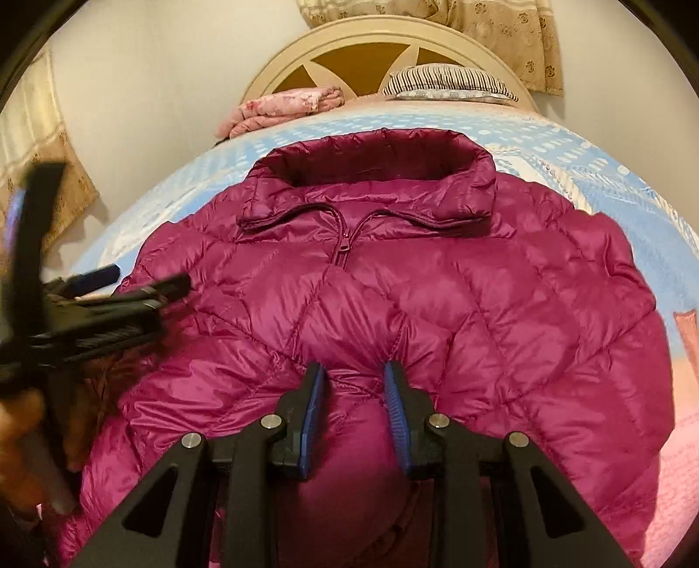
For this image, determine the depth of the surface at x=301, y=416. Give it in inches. 3.1 in
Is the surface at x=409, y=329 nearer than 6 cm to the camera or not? no
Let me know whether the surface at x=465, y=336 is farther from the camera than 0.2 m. no
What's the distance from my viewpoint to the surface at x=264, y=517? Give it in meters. 0.041 m
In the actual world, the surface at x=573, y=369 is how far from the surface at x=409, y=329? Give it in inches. 3.6 in
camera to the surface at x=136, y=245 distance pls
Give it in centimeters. 35.0 cm
